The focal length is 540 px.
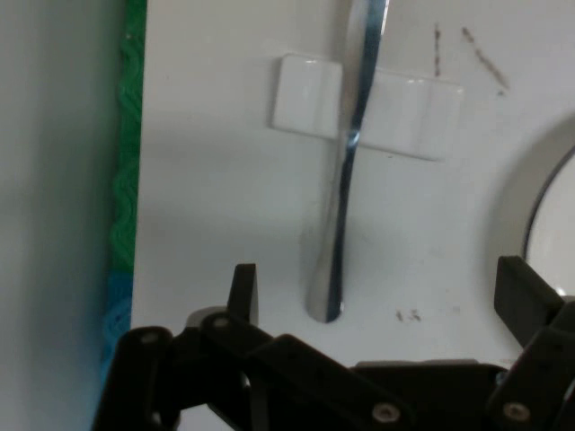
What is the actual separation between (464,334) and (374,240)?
0.252 feet

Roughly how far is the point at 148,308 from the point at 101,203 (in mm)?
258

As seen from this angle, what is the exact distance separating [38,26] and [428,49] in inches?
12.53

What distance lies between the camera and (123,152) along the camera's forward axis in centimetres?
59.4

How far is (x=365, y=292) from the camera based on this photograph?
33.3cm

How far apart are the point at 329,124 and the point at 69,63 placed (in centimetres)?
30.0

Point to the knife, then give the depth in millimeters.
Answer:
[346,171], 325 millimeters

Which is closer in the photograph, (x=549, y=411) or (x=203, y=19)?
(x=549, y=411)

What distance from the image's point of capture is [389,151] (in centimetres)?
31.5

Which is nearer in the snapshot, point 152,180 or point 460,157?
point 460,157

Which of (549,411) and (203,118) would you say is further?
(203,118)

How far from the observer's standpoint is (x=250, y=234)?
342 millimetres

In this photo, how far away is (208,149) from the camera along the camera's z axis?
0.342 metres

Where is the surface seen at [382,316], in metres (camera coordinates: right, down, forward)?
(0.058, 0.062, 0.333)

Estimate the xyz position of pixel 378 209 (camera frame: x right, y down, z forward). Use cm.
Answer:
(5.5, -0.3, 32.8)

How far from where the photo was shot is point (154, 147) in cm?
34.7

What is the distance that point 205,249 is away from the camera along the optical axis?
34.7 centimetres

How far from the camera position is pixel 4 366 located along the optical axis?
0.466 meters
